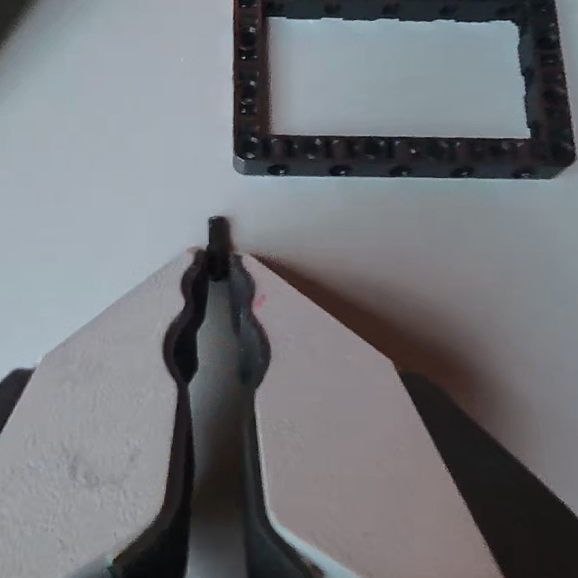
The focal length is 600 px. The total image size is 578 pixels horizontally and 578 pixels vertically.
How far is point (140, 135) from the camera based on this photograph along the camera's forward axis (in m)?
0.160

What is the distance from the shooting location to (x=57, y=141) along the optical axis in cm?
15.7

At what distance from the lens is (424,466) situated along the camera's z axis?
0.080 metres

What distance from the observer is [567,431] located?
0.508 ft

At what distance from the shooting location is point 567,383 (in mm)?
158

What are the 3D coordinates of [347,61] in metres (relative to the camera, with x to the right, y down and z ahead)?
(0.015, -0.063, 0.174)

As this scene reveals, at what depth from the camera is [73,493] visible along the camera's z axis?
71 millimetres

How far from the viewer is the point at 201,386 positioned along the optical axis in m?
0.145

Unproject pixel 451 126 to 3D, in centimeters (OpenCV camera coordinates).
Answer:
(4.3, -4.4, 17.3)

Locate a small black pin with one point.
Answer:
(218,235)

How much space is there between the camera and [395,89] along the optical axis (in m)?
0.173
